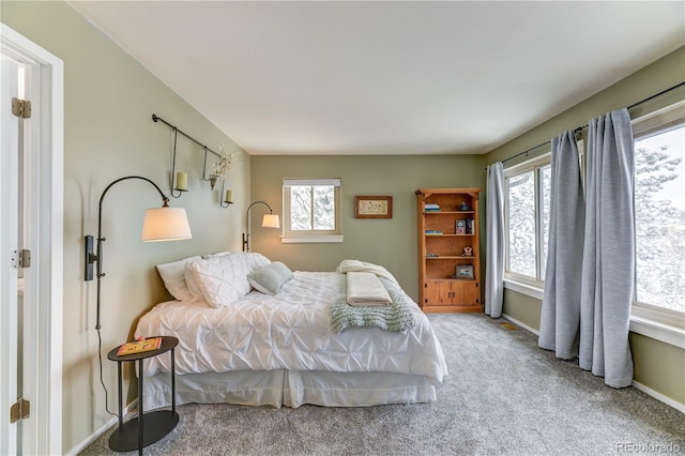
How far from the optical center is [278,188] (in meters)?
4.57

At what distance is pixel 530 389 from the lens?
2.18 m

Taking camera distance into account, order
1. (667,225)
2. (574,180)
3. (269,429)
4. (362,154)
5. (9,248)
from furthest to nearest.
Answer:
1. (362,154)
2. (574,180)
3. (667,225)
4. (269,429)
5. (9,248)

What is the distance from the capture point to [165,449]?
159cm

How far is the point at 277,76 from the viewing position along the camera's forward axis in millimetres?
2199

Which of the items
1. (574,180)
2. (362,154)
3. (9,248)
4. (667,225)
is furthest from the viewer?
(362,154)

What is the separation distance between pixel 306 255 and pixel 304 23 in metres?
3.36

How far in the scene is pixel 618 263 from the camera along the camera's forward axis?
216 centimetres

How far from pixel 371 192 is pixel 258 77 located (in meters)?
2.67

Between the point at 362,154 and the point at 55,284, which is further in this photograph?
the point at 362,154

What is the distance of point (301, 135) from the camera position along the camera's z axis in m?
3.58

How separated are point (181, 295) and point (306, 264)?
245cm

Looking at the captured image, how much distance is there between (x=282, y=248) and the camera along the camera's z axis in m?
4.57

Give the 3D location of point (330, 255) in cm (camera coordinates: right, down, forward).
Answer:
(-20, 44, 456)

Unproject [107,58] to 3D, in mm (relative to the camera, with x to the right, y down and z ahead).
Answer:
(-1447, -1045, 1749)

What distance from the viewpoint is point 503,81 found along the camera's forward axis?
2307mm

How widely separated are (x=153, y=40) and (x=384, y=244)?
3.64 m

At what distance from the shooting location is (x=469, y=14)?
5.15 feet

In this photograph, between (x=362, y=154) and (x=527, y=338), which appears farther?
(x=362, y=154)

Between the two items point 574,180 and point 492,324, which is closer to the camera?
point 574,180

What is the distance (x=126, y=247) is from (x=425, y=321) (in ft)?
6.87

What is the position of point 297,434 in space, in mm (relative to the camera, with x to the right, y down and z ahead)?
(-275, 1244, 1715)

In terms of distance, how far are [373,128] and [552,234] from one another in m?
2.21
